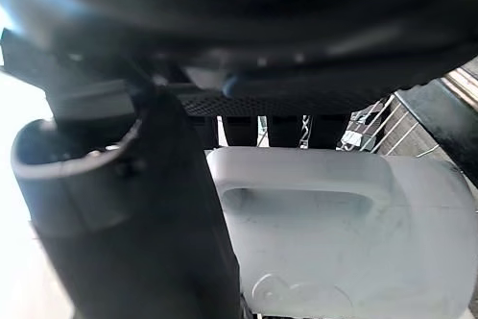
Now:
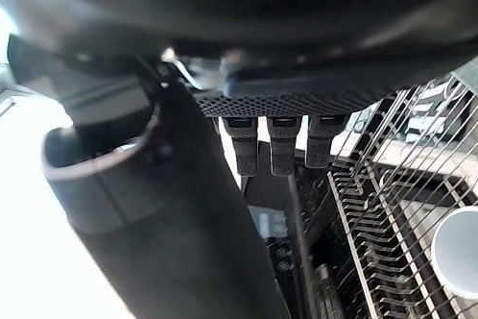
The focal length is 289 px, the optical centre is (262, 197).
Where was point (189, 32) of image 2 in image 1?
on the gripper
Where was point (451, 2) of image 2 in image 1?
on the gripper
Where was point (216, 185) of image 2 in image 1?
on the gripper
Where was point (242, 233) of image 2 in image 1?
on the gripper
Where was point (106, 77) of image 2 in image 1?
on the gripper
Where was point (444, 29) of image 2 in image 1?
on the gripper
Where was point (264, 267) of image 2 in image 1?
on the gripper
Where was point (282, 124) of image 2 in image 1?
on the gripper
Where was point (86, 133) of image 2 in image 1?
on the gripper
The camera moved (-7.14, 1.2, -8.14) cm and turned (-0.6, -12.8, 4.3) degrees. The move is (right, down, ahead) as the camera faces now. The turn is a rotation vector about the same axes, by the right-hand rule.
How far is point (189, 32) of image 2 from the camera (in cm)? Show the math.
Same point in image 1: it moves with the camera, so can't triangulate
Depth ~ 4.3 cm
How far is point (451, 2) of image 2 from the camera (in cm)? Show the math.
Same point in image 1: it moves with the camera, so can't triangulate
Depth ~ 4.3 cm
